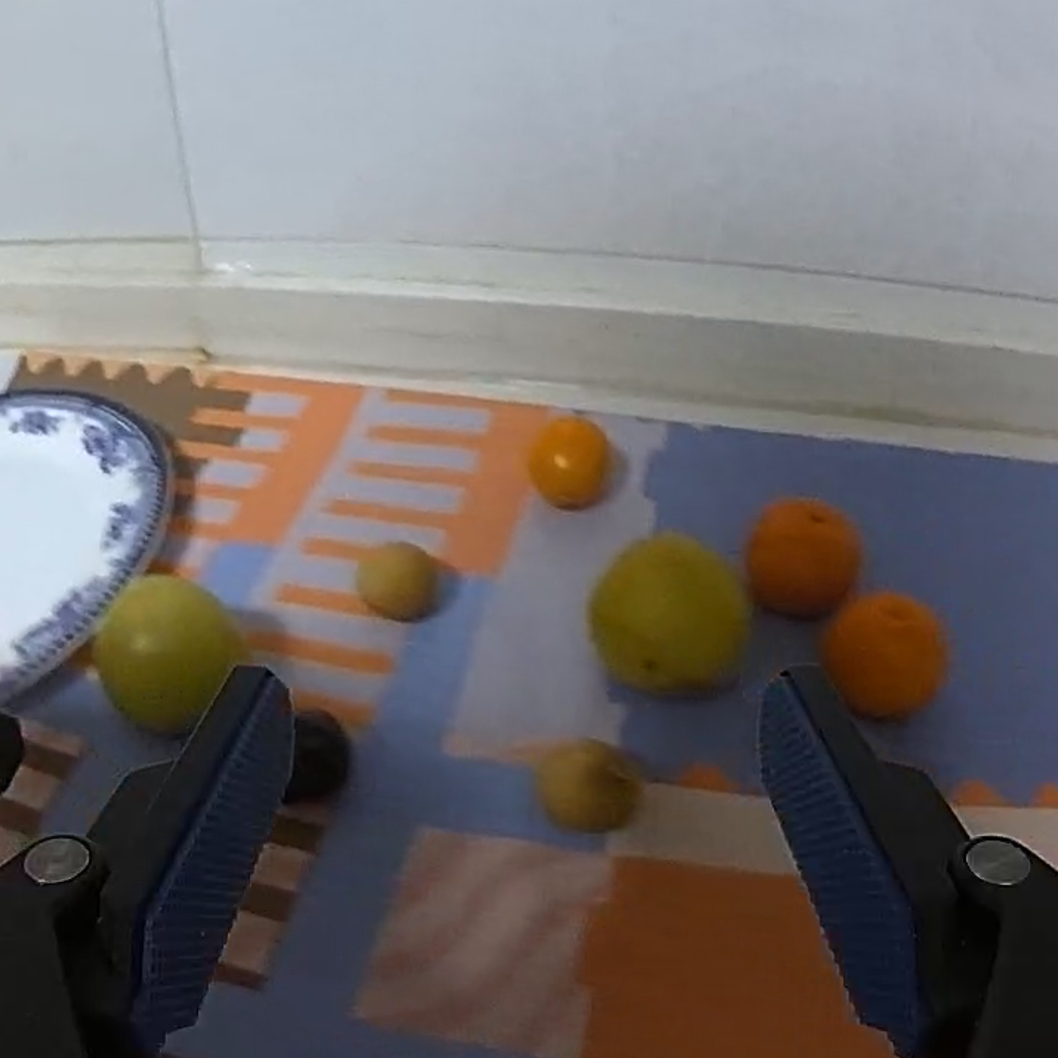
camera to the small orange fruit @ (x=885, y=647) distance pls
Measure in m. Round it.
Around 0.25 meters.
I need the width of the green fruit @ (x=663, y=614). Measure in m. Round it.
I'd estimate 0.05 meters.
Out of the blue-and-white plate and the green fruit @ (x=663, y=614), which one is the farther away?
Looks like the blue-and-white plate.
